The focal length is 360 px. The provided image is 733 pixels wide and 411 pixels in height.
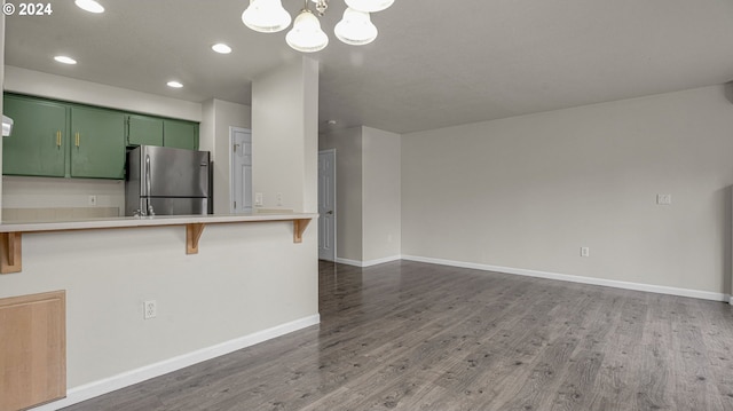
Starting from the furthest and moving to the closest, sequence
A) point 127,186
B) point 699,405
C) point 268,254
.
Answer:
point 127,186, point 268,254, point 699,405

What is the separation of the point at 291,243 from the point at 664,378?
2.86 m

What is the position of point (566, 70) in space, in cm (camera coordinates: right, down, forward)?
(195, -132, 352)

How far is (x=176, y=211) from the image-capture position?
13.3ft

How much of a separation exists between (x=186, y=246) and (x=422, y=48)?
7.86 feet

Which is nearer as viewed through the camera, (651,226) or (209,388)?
(209,388)

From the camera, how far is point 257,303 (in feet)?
9.69

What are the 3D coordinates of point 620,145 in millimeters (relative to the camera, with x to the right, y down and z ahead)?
(3227, -758, 4594)

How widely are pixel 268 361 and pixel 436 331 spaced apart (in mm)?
1440

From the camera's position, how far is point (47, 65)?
3348mm

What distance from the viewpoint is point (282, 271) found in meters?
3.15

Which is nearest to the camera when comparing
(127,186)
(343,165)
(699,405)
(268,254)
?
(699,405)

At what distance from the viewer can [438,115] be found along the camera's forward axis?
5.31 metres

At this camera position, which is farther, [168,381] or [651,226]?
[651,226]

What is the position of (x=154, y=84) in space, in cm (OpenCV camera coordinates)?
(-227, -130, 387)

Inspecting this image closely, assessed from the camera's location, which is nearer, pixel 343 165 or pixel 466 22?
pixel 466 22

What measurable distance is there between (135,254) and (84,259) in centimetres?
27

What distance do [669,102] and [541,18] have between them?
2.96 meters

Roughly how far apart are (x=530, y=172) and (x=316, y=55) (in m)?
3.68

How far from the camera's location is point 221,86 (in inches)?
155

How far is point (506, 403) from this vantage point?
2.07 m

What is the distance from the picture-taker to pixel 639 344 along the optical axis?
9.45ft

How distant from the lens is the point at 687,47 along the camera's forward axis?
301 cm
